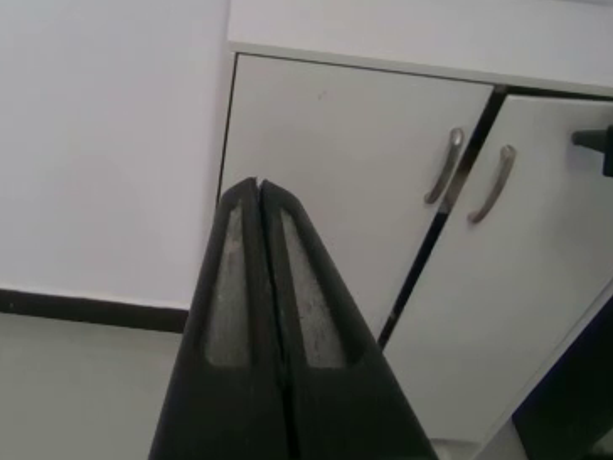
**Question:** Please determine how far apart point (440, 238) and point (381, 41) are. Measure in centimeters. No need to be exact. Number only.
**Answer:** 15

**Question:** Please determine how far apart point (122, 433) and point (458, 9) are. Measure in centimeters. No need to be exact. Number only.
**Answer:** 53

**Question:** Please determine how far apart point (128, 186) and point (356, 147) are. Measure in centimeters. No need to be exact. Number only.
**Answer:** 30

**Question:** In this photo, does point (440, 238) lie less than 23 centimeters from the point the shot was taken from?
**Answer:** Nope

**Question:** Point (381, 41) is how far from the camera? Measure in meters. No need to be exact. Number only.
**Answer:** 0.33

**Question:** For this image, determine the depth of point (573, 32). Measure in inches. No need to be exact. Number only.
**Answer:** 16

